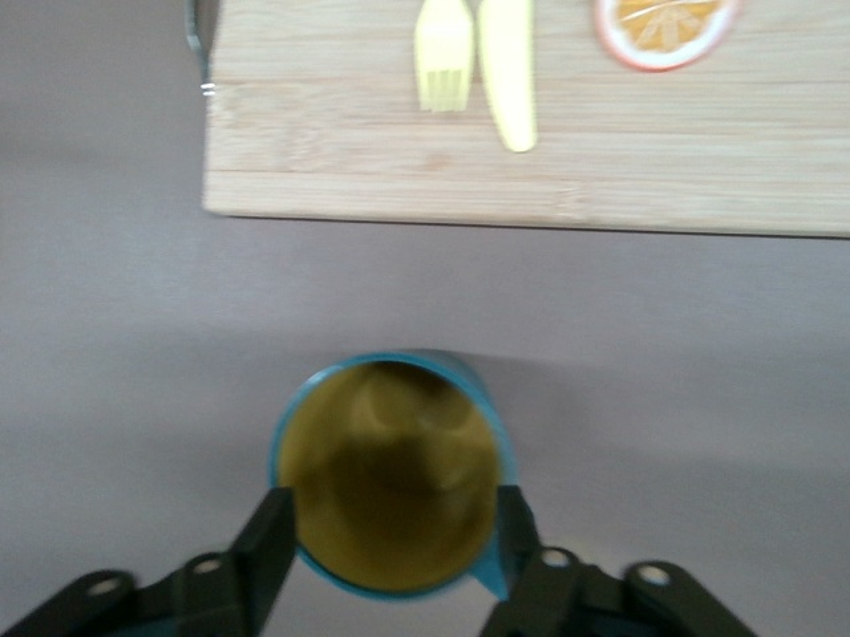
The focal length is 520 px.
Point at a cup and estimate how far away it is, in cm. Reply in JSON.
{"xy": [393, 454], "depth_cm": 24.8}
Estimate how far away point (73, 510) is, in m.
0.30
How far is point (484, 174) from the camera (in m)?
0.24
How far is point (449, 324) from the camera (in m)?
0.26
